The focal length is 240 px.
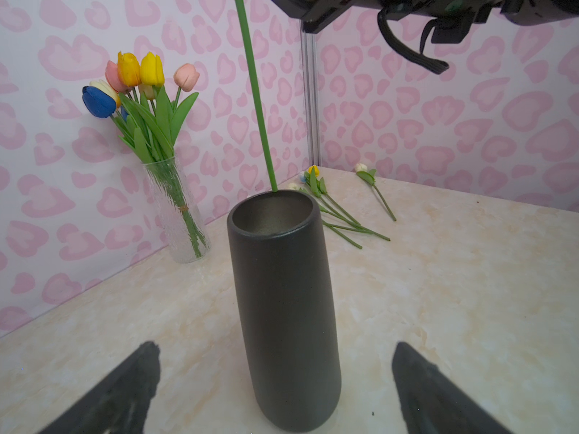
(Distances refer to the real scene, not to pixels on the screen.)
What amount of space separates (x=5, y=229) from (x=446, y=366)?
2.209ft

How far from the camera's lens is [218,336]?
34.3cm

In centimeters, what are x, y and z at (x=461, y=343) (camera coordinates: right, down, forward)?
(20.3, 14.1, 30.5)

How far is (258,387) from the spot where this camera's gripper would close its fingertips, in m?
0.17

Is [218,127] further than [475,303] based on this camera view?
Yes

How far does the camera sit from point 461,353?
29.6 cm

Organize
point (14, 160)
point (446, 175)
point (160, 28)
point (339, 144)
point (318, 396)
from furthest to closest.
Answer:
1. point (339, 144)
2. point (446, 175)
3. point (160, 28)
4. point (14, 160)
5. point (318, 396)

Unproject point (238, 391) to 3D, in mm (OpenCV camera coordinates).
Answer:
(-60, 191, 279)

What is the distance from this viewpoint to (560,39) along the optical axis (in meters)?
0.47

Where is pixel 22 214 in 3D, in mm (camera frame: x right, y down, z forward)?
(-462, -5, 385)

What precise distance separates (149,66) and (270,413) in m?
0.46

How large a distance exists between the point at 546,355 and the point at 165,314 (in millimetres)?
495

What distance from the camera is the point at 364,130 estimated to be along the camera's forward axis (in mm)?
770

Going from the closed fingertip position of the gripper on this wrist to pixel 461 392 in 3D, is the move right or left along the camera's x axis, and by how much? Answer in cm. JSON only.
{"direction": "right", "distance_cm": 5.5}

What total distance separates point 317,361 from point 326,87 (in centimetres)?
77.9

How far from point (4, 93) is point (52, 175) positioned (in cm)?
12.7

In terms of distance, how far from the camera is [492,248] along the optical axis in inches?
17.18

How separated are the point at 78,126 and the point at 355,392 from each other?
0.58m

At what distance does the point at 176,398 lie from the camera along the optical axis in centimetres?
27.8

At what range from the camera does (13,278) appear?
39.4 cm

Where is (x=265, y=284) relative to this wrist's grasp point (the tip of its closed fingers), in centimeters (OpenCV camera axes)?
(-1.0, -0.8, 7.1)

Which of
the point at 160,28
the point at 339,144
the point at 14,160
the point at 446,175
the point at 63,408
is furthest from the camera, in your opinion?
the point at 339,144

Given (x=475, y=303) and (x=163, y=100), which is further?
(x=163, y=100)

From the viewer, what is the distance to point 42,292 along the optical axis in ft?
1.41

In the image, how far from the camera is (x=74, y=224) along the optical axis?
0.44 meters

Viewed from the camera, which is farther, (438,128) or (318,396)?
(438,128)

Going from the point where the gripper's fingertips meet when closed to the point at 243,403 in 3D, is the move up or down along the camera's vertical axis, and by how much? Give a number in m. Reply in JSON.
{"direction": "down", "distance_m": 0.145}
